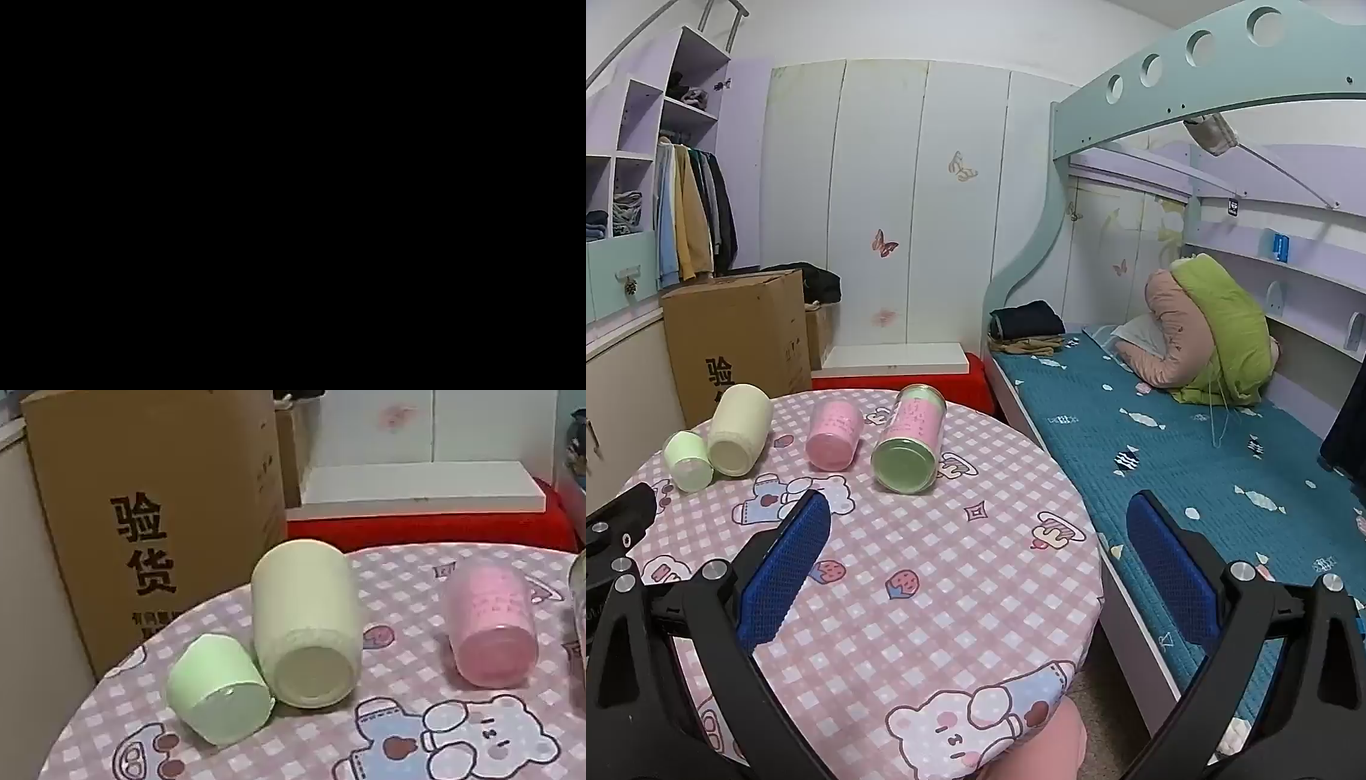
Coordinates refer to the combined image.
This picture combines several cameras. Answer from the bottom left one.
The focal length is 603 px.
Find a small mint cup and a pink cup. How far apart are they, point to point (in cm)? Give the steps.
Small mint cup: at (218, 701), depth ≈ 34.8 cm
Pink cup: at (491, 627), depth ≈ 37.6 cm
Gap in the image plane ≈ 17.2 cm
Depth gap = 37.6 - 34.8 = 2.8 cm
Distance = √(gap in the image plane² + depth gap²) = √(17.2² + 2.8²) = 17.4 cm
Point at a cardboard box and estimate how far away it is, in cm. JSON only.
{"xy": [158, 512], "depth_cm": 108.8}
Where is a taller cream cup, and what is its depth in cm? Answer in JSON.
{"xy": [310, 627], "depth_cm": 36.3}
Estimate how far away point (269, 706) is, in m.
0.375
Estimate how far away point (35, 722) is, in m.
1.072
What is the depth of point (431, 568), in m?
0.548
